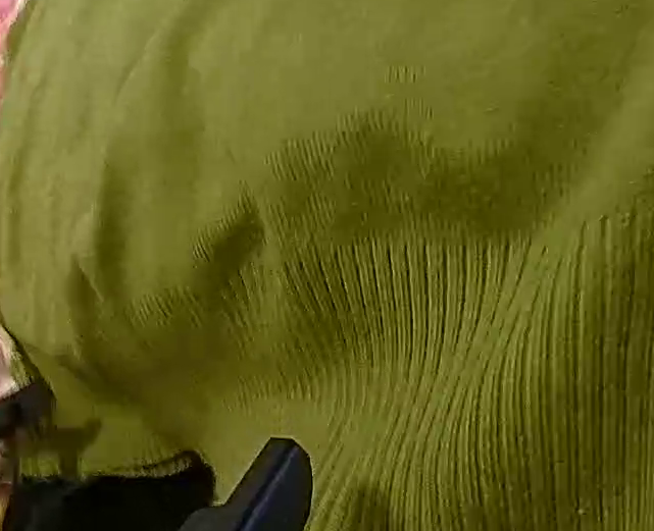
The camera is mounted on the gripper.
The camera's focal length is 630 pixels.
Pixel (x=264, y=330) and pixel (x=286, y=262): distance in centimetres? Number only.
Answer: 2.7
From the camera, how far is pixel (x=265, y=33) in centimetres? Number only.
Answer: 16.1
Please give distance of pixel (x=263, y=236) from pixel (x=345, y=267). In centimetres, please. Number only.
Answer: 2.7
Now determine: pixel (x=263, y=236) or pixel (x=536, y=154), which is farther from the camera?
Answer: pixel (x=263, y=236)
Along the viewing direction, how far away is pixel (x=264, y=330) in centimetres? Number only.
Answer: 17.2
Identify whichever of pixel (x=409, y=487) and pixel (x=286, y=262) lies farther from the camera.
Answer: pixel (x=286, y=262)
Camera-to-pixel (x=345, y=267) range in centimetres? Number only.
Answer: 14.4
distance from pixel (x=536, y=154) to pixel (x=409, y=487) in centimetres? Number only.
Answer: 7.1
